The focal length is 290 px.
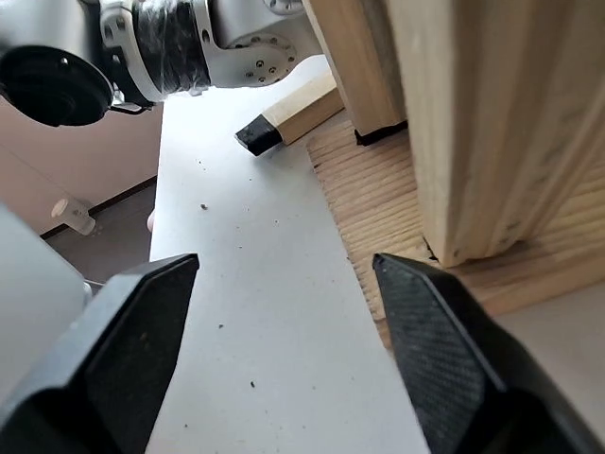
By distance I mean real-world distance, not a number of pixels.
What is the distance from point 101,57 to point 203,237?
0.468ft

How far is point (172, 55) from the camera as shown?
0.203 m

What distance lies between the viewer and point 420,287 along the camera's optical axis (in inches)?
2.80

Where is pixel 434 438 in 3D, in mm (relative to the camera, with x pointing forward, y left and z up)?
(66, -32, -45)

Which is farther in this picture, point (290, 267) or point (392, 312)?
point (290, 267)

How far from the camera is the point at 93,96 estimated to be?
0.648ft

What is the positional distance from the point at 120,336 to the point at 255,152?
0.211 meters

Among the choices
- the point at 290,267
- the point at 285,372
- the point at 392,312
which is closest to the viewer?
the point at 392,312

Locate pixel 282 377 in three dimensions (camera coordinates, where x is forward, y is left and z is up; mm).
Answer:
(142, 6, -66)

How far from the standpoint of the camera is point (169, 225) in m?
0.248

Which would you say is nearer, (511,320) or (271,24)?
(511,320)

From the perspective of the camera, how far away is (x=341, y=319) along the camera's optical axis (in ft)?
0.483

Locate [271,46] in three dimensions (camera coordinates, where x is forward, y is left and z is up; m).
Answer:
(0.206, 0.016, 0.141)

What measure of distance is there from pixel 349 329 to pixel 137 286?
0.104 metres

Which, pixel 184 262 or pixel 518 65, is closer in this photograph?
pixel 518 65

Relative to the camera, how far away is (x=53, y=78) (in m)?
0.181

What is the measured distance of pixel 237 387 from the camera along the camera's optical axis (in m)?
0.148

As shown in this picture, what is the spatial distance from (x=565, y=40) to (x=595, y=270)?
94 mm

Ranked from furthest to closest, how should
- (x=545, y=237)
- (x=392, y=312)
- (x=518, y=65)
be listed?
1. (x=545, y=237)
2. (x=392, y=312)
3. (x=518, y=65)

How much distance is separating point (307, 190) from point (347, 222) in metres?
0.061

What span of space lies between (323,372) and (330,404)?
0.045ft

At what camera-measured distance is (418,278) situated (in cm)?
7.2

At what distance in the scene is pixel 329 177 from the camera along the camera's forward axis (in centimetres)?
18.5
